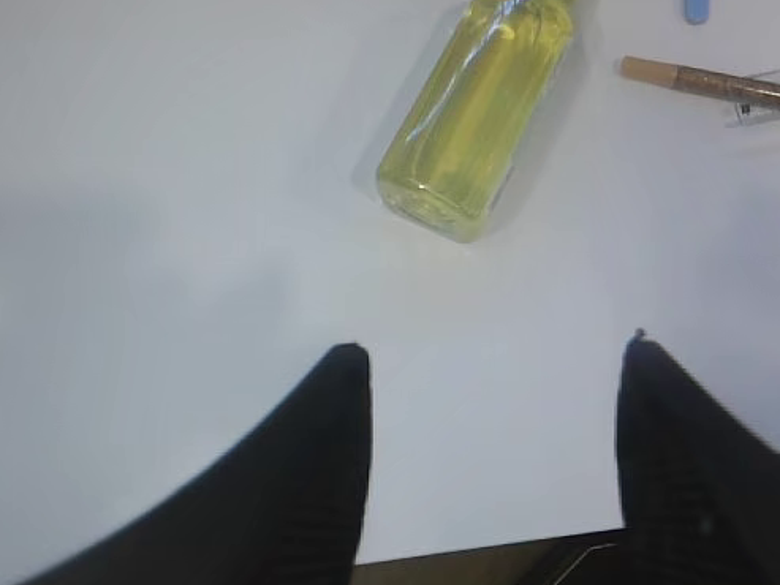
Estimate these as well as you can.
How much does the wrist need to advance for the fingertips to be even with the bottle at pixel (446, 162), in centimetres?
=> ~26.6 centimetres.
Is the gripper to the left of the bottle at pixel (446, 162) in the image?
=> No.
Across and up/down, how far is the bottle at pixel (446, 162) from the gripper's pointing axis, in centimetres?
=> 2.2 centimetres to the left, 5.3 centimetres down.
